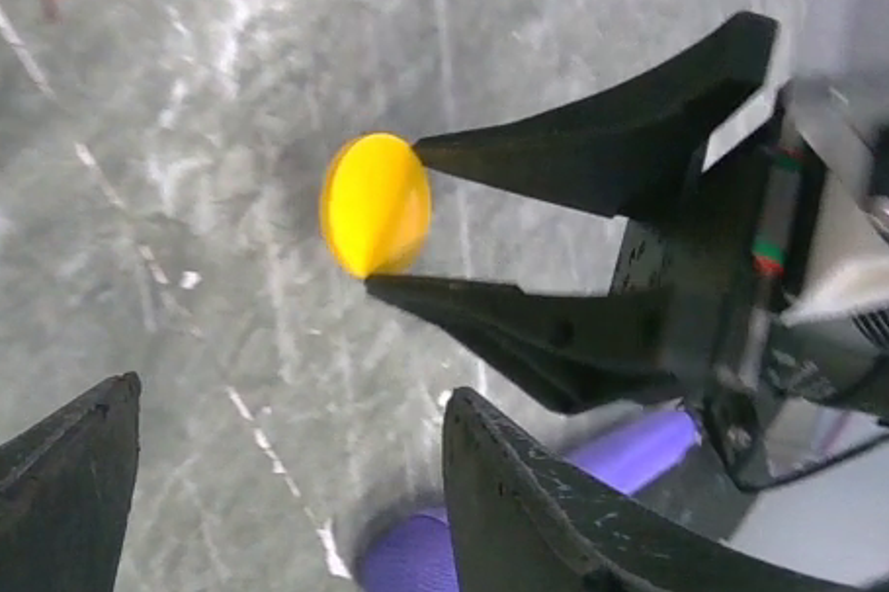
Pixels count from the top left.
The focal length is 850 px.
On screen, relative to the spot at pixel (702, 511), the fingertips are higher.
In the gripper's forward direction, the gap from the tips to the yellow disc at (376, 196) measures 12.4 centimetres.
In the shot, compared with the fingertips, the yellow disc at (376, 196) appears higher.
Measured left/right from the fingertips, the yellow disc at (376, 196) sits 2.2 centimetres to the right.
